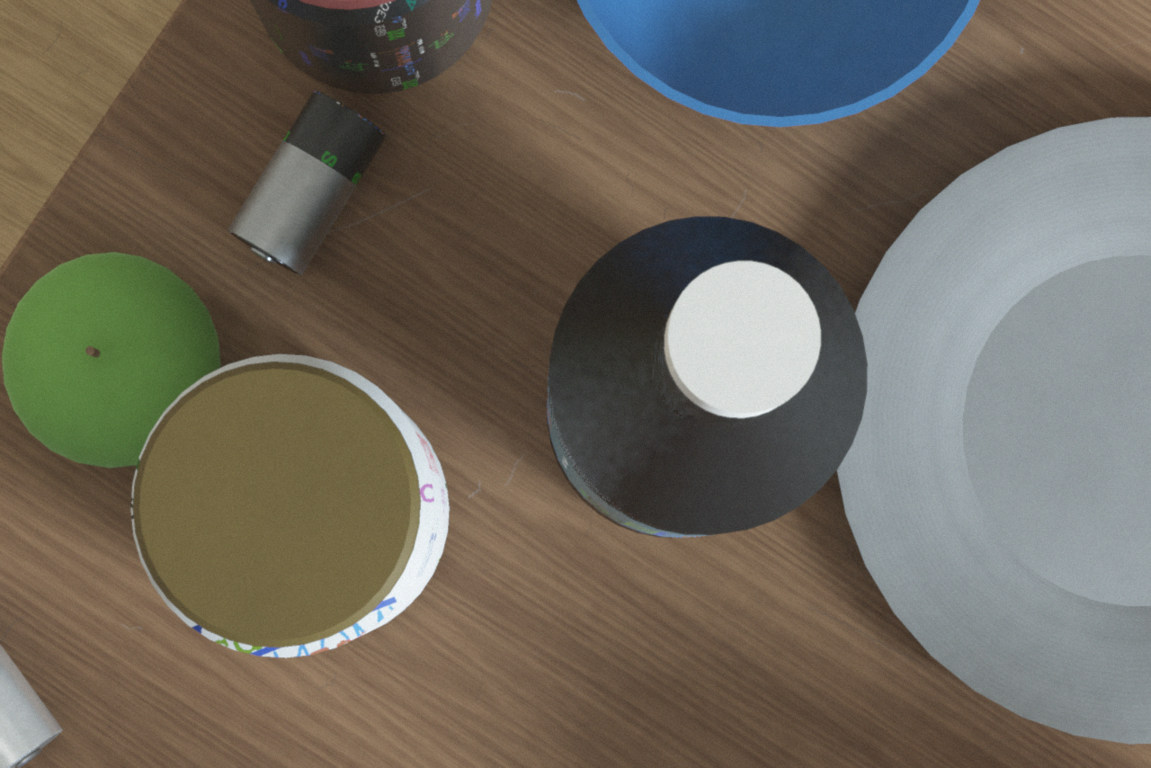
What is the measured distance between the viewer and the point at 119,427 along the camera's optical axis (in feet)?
2.570

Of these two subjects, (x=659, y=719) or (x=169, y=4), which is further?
(x=169, y=4)

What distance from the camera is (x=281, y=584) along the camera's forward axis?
69.2cm

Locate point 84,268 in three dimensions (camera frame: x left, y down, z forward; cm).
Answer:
(14.1, -3.3, 79.0)

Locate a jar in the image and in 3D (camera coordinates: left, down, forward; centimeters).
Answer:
(288, 506), at (7.3, 3.1, 69.3)

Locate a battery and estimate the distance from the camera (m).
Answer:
(307, 183), 0.814 m

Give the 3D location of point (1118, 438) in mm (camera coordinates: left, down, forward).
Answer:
(-165, 17, 835)

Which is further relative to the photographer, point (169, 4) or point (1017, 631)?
point (169, 4)

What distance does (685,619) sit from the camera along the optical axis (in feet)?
2.735

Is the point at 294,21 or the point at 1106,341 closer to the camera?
the point at 294,21

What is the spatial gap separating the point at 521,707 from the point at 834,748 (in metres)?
0.096

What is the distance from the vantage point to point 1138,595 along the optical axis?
832 millimetres

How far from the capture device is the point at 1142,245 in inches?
32.95

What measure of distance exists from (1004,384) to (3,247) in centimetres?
94.1

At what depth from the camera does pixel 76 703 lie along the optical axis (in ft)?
2.722

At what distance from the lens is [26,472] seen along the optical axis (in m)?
0.834

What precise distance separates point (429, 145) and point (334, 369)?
146 mm

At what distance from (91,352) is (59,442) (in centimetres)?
3.7

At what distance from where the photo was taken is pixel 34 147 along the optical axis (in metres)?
1.647
